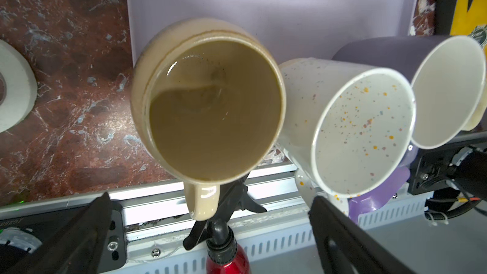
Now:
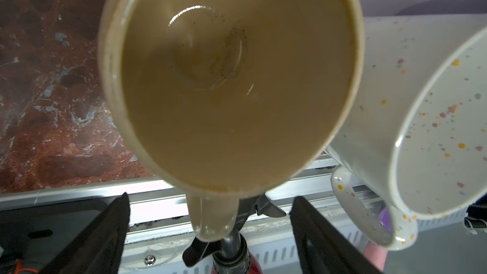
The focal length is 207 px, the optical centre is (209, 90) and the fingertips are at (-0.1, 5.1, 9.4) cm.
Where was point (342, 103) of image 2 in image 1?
[277, 123]
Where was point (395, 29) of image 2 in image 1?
[316, 73]
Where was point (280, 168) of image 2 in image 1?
[244, 165]
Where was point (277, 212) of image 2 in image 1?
[259, 208]
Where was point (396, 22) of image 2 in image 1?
[318, 67]
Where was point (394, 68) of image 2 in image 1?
[311, 100]
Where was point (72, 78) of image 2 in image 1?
[98, 108]
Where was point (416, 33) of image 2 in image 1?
[324, 77]
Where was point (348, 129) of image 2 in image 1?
[290, 139]
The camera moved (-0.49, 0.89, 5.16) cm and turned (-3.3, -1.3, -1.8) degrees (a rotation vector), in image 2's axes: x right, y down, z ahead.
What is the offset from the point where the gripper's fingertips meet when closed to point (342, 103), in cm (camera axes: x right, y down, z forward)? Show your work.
Match in image 1: (277, 123)
Lens distortion: small
With the camera's turn undone = (277, 123) rotated by (3.3, 1.3, 1.8) degrees = (281, 113)
Disparity in x = 281 − 342 = -61 px
Pixels from centre = 281 − 209 = 72 px
Depth = (focal length × move right − pixels from centre × move ahead) ÷ disparity = (207 × (-0.49) − 72 × 5.16) ÷ (-61) = (-101.43 − 371.52) ÷ (-61) = -472.95 ÷ (-61) = 7.8 cm
Right of the camera = (x − centre x) × depth ÷ focal length = (342 − 209) × 7.8 ÷ 207 = 5.0 cm
Down from the camera = (y − centre y) × depth ÷ focal length = (103 − 90) × 7.8 ÷ 207 = 0.5 cm
From the fingertips = (right, down, depth) − fingertips = (5.0, 0.5, 7.8) − (-0.1, 5.1, 9.4) = (5.1, -4.6, -1.6) cm
Between the fingers? no
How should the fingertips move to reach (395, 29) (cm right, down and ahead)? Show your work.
Match in image 1: (316, 73)
Lens distortion: small
With the camera's turn undone = (316, 73) rotated by (3.3, 1.3, 1.8) degrees = (323, 64)
Disparity in x = 323 − 395 = -72 px
Pixels from centre = 323 − 209 = 114 px
Depth = (focal length × move right − pixels from centre × move ahead) ÷ disparity = (207 × (-0.49) − 114 × 5.16) ÷ (-72) = (-101.43 − 588.24) ÷ (-72) = -689.67 ÷ (-72) = 9.6 cm
Right of the camera = (x − centre x) × depth ÷ focal length = (395 − 209) × 9.6 ÷ 207 = 8.6 cm
Down from the camera = (y − centre y) × depth ÷ focal length = (29 − 90) × 9.6 ÷ 207 = -2.8 cm
From the fingertips = (right, down, depth) − fingertips = (8.6, -2.8, 9.6) − (-0.1, 5.1, 9.4) = (8.7, -7.9, 0.2) cm
Between the fingers? no
